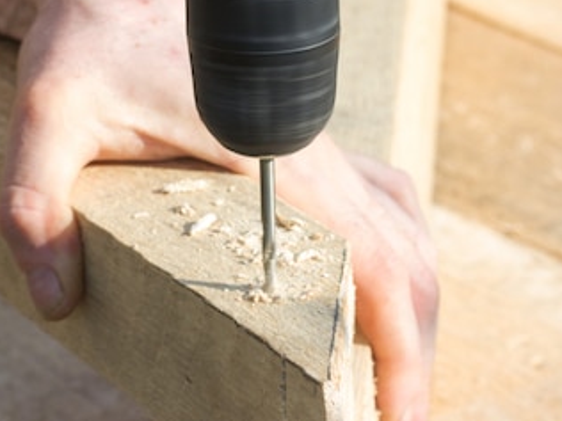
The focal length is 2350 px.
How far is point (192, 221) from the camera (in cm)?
72.6
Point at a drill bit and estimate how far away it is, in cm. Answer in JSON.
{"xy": [269, 222], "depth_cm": 69.2}
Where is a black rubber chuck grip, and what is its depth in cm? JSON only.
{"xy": [264, 63], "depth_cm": 65.3}
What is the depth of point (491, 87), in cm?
102.3
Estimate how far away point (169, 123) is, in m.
0.754
